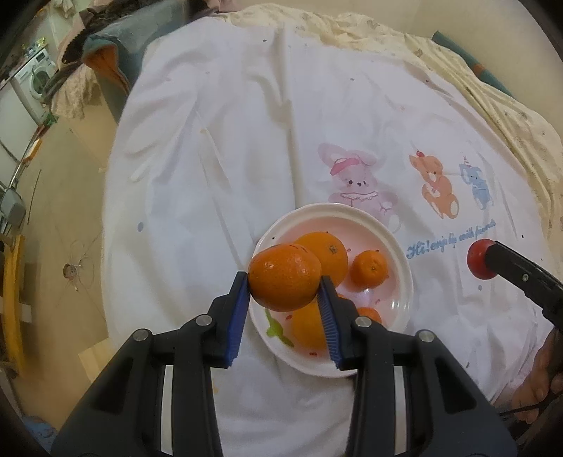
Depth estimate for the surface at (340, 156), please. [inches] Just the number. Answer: 12.2
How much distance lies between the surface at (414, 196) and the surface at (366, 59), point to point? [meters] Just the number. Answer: 0.504
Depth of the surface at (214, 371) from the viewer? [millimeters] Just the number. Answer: 167
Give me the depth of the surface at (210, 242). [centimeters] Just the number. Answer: 22.4
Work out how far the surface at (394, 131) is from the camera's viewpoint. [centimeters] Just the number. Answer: 34.6
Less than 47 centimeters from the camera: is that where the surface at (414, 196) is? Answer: yes
